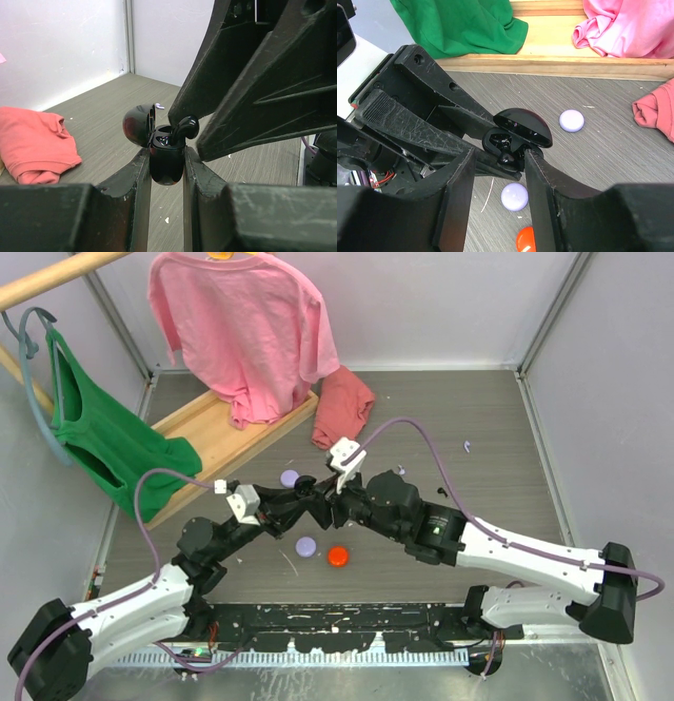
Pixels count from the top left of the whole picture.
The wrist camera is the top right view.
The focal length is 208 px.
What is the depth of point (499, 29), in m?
0.558
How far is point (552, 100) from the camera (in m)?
0.468
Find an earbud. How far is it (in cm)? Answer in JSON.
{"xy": [506, 156], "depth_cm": 14.7}
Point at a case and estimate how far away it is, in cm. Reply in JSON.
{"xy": [519, 129], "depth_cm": 14.7}
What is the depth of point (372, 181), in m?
0.453
